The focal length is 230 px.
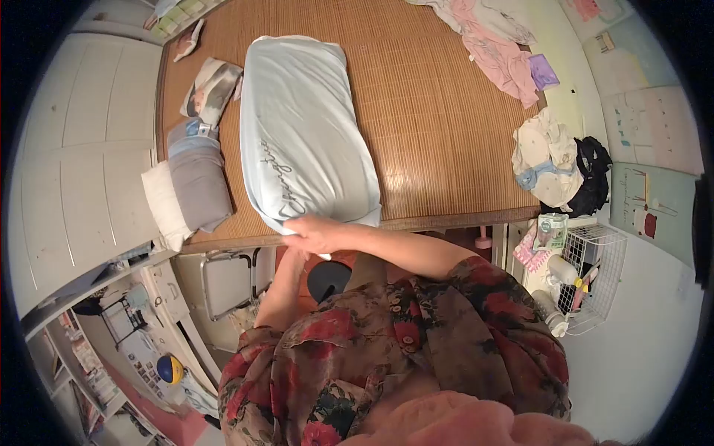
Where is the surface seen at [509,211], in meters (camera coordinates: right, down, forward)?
(0.536, -0.075, 0.696)

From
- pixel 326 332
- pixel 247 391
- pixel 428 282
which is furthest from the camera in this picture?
pixel 428 282

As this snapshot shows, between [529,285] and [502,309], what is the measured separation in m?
0.692

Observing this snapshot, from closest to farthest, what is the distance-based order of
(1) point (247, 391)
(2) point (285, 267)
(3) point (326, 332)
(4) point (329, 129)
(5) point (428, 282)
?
1. (1) point (247, 391)
2. (3) point (326, 332)
3. (5) point (428, 282)
4. (2) point (285, 267)
5. (4) point (329, 129)

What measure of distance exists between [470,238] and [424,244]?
939 millimetres

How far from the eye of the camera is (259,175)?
420 mm

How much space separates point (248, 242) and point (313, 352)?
82.1 cm

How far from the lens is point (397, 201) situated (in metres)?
0.775

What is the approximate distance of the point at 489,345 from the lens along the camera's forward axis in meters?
0.179

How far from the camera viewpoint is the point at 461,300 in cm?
26.9

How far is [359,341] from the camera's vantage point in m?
0.263

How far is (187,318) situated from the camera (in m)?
0.992

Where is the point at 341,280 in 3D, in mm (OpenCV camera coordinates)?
(-110, 290, 1347)

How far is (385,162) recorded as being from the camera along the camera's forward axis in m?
0.758

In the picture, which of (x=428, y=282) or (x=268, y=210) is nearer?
(x=428, y=282)

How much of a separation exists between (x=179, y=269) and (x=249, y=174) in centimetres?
117.0

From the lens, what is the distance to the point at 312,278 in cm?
135.3

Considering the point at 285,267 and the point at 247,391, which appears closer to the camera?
the point at 247,391

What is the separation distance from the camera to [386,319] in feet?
0.969

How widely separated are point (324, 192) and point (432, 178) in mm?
408

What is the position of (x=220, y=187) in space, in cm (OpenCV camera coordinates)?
(-56.8, -18.2, 79.0)

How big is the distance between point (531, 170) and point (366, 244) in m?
0.664
